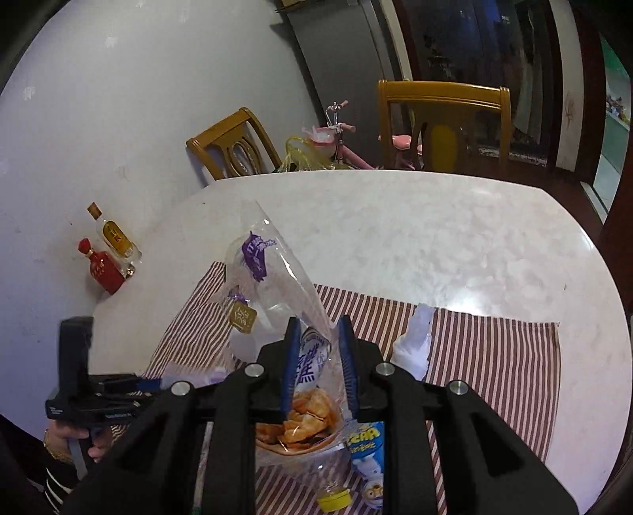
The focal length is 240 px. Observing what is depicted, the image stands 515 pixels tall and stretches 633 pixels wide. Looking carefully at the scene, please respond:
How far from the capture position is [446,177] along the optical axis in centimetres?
45.3

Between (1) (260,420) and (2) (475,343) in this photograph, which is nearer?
(1) (260,420)

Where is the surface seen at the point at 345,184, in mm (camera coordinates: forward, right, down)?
(530, 58, -174)

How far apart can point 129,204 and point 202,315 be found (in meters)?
0.624

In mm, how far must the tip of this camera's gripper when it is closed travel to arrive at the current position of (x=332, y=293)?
209

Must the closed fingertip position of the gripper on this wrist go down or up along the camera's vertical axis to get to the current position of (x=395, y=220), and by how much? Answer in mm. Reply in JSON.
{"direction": "up", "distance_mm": 108}

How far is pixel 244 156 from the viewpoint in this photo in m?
1.032

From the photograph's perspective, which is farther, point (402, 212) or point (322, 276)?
point (402, 212)

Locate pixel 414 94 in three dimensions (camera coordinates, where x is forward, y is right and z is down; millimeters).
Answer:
(524, 266, -469)

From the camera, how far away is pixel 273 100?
1186 mm

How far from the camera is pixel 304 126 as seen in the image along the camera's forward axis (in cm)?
149.7

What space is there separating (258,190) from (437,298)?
53.7 centimetres

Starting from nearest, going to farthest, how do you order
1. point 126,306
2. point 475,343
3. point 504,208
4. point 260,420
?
point 260,420 < point 475,343 < point 504,208 < point 126,306

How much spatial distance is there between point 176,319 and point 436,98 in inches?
32.11

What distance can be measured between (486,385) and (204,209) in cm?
77.2

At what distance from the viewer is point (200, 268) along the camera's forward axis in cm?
46.7

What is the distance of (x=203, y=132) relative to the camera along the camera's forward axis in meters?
0.832

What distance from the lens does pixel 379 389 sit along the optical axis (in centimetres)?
7.2

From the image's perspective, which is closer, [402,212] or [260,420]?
[260,420]

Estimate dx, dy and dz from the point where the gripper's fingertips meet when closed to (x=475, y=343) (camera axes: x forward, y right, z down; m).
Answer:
(0.098, 0.179, 0.060)

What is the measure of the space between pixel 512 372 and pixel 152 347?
56.0 centimetres

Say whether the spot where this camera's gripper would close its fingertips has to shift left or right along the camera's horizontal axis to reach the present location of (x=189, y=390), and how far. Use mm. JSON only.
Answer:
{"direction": "left", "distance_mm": 44}

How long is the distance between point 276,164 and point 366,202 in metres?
0.879

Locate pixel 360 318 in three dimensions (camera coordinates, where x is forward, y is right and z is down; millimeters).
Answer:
(299, 51, 73)

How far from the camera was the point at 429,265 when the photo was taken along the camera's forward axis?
1.058 feet

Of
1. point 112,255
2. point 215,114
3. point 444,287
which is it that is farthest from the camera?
point 215,114

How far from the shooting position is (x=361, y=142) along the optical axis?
1556mm
